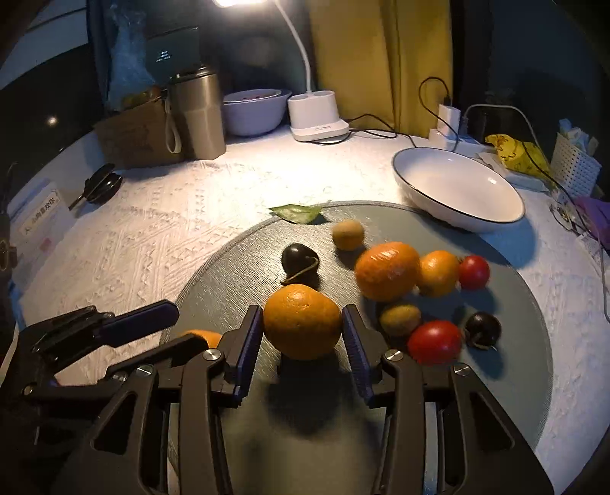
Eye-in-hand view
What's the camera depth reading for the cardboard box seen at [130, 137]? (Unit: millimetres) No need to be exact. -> 324 mm
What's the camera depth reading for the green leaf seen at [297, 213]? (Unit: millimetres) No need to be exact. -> 230 mm
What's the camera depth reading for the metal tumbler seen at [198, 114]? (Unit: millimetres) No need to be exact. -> 293 mm
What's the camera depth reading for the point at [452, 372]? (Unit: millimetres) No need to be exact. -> 61 mm
